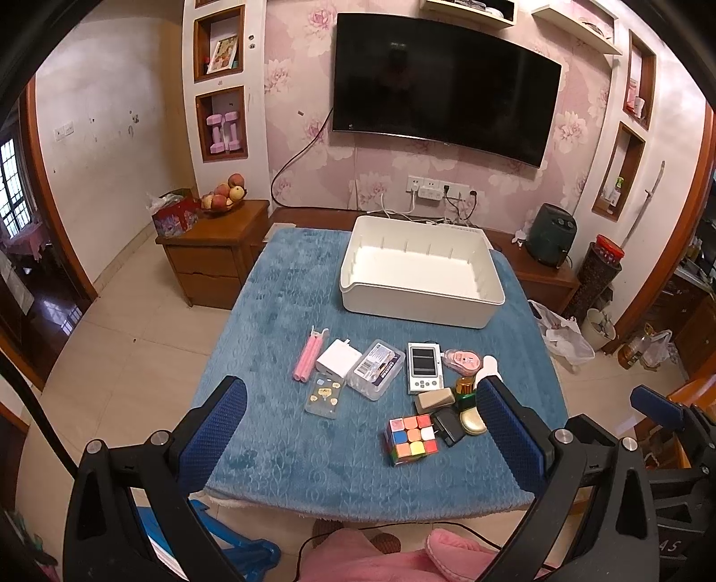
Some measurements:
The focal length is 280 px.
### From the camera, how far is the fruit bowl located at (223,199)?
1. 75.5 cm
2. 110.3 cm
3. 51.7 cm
2

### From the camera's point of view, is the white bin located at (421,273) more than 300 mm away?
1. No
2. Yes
2

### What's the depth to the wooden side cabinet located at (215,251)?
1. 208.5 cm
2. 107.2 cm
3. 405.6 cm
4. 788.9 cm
2

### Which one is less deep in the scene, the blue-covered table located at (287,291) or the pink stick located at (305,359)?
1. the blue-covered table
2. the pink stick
2

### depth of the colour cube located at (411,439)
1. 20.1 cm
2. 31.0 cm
2

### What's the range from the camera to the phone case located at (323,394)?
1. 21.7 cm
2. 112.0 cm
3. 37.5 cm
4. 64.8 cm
3

